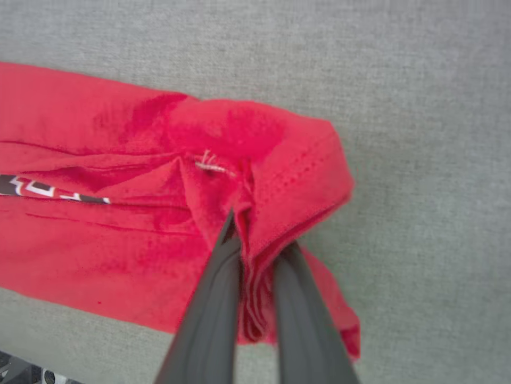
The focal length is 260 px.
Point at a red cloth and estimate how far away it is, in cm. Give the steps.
Location: (47, 123)
Edges: (102, 315), (139, 86)
Size in the image = √((139 - 102)² + (315 - 86)²) = 232 px
True size ≈ 13.9 cm
Distance from the camera = focal length × true size / size in the image = 260 × 13.9 / 232 = 15.6 cm
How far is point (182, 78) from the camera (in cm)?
14.2
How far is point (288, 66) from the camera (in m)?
0.134
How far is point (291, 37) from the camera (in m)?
0.134
